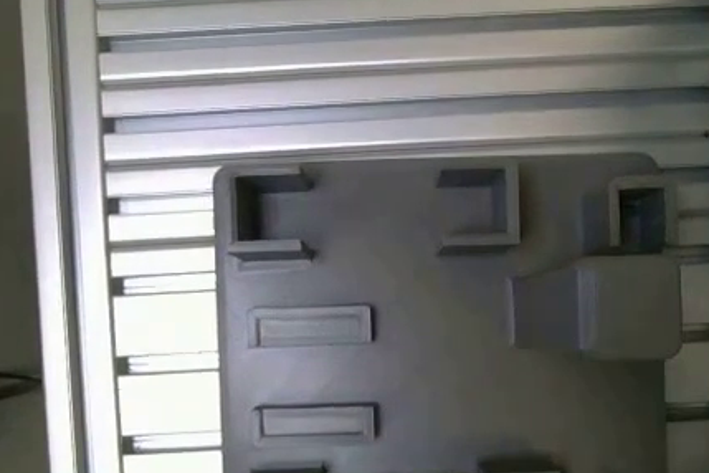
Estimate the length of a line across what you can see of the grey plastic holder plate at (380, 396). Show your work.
Real span ~ 21.5 cm
Opposite edges: (222, 377), (661, 364)
Span in pixels = sqrt((661 - 222)**2 + (377 - 364)**2) = 439 px
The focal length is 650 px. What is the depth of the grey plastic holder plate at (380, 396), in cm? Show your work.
Depth = focal length * real span / span in pixels = 650 * 21.5 / 439 = 31.8 cm
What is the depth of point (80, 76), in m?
0.323
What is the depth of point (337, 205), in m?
0.314
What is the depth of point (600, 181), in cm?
31.6
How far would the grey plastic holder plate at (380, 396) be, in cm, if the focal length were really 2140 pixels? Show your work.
Depth = focal length * real span / span in pixels = 2140 * 21.5 / 439 = 104.8 cm
